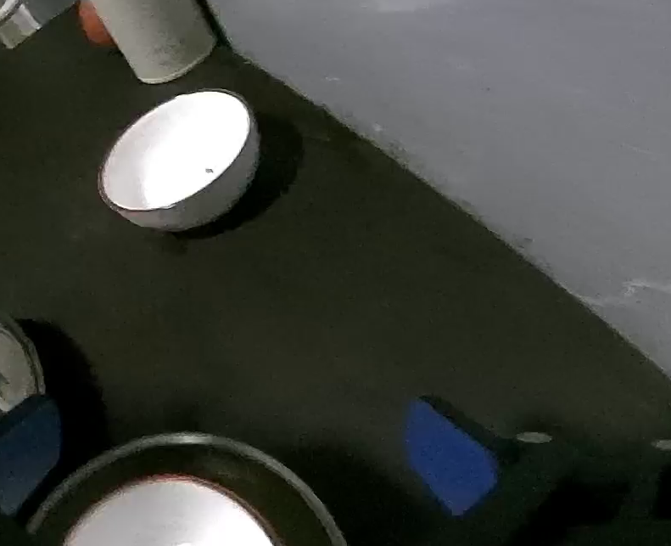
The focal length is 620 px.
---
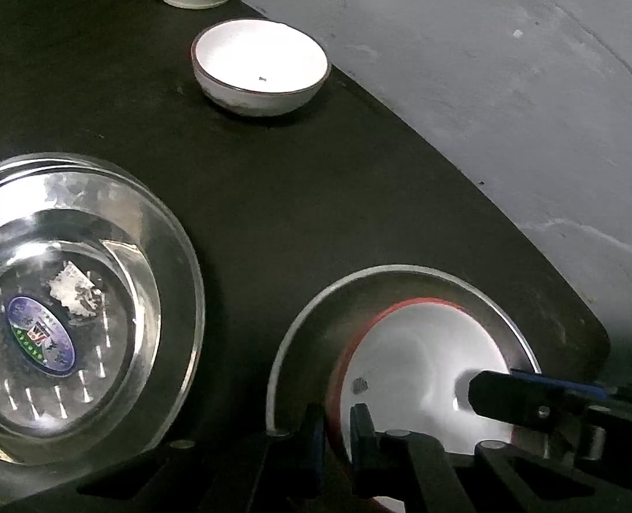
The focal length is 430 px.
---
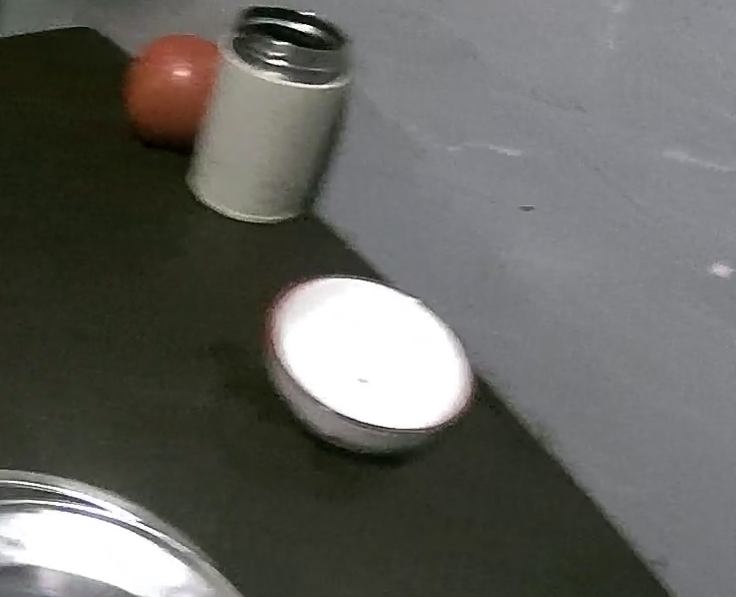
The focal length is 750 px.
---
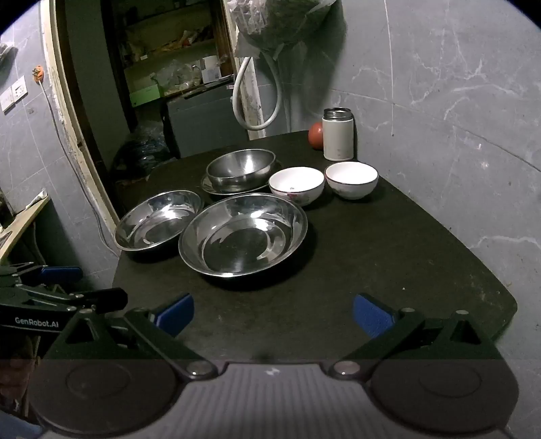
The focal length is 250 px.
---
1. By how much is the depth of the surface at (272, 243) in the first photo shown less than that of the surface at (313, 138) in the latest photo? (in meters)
0.238
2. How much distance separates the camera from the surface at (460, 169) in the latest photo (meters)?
0.251
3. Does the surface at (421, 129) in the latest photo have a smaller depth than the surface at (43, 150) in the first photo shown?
Yes
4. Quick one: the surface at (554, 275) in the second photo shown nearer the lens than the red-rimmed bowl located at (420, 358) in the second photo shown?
No
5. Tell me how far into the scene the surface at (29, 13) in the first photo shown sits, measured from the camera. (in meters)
0.762
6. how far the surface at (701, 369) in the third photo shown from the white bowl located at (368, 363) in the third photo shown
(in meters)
0.153
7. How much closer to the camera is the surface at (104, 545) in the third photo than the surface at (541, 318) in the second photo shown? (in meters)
0.039
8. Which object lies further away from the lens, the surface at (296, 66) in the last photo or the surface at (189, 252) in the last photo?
surface at (296, 66) in the last photo
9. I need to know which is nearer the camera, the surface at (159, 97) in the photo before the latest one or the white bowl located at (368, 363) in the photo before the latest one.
white bowl located at (368, 363) in the photo before the latest one
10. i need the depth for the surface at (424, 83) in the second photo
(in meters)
0.291
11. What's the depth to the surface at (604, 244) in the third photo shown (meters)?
0.327
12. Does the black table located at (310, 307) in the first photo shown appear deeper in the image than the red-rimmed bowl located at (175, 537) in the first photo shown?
Yes
